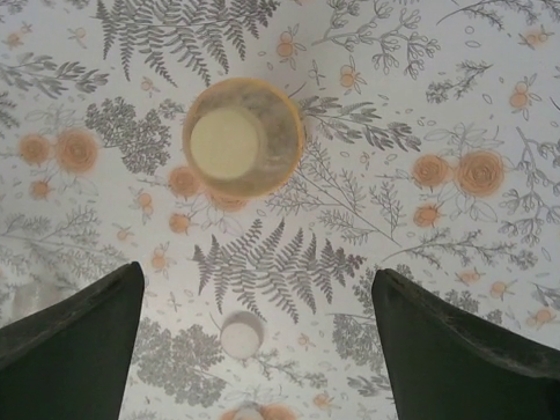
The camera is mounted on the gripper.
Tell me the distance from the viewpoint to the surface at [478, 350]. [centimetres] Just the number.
8.2
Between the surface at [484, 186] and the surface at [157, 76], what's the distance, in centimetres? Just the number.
29.7
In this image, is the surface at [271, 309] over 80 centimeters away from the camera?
no
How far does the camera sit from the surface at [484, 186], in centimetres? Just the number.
39.3
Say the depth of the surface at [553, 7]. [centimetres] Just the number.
36.3
